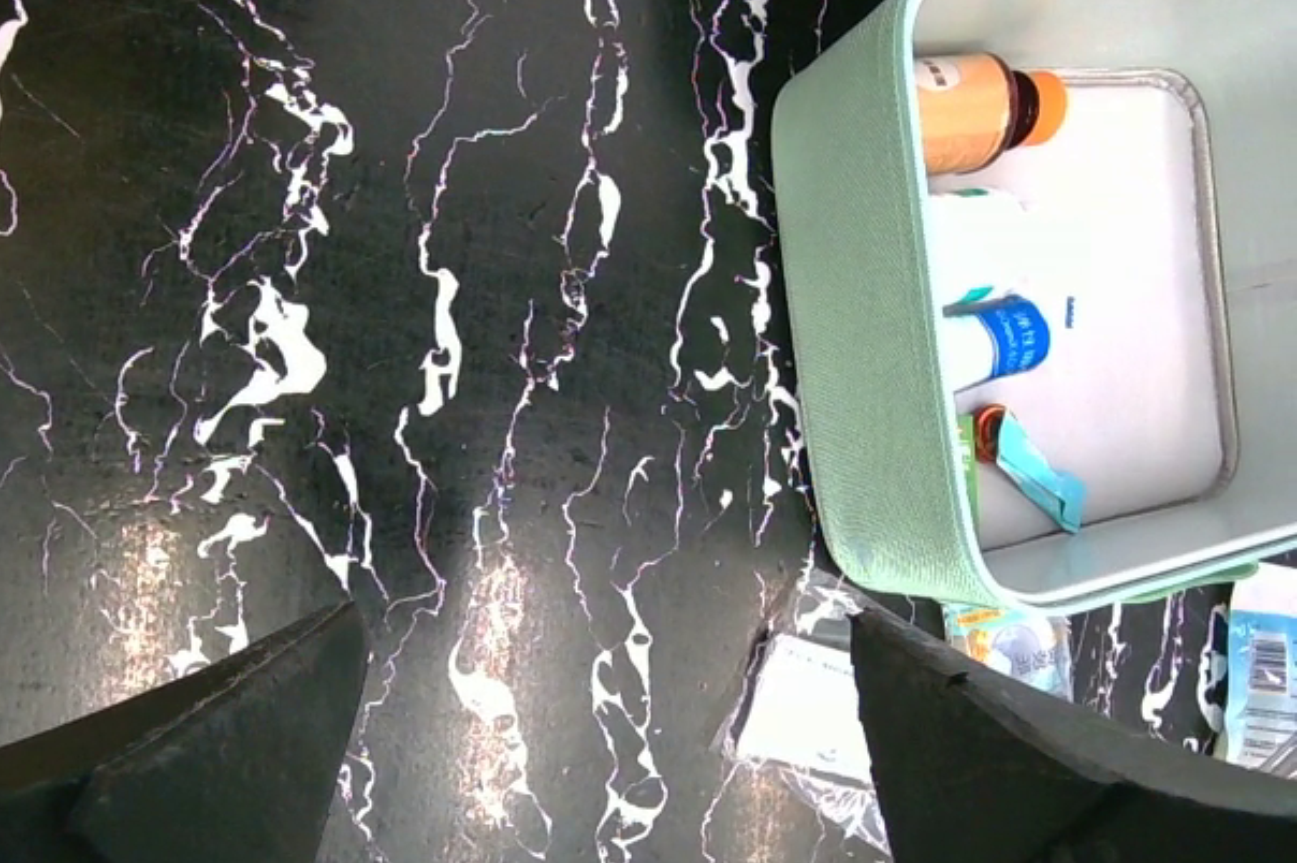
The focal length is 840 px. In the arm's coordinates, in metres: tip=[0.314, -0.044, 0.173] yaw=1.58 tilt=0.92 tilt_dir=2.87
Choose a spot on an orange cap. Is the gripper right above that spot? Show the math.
Orange cap: at (1051, 86)
Spot straight below the gripper: (453, 568)
Offset right in the image ≈ 0.228 m
Offset up in the image ≈ 0.195 m
Image right, in the arm's axes = (cos(yaw), sin(yaw)) = (cos(1.58), sin(1.58)) = (-0.009, 1.000)
Image up, in the arm's axes = (-sin(yaw), cos(yaw)) = (-1.000, -0.009)
Move = offset right * image right + offset up * image up = 0.228 * (-0.009, 1.000) + 0.195 * (-1.000, -0.009) = (-0.197, 0.226) m
New position = tip + move = (0.314, -0.044) + (-0.197, 0.226) = (0.117, 0.182) m
Length of the move = sqrt((-0.197)^2 + 0.226^2) = 0.300 m
Lined up (within 0.02 m)? 0.300 >= 0.02, so no
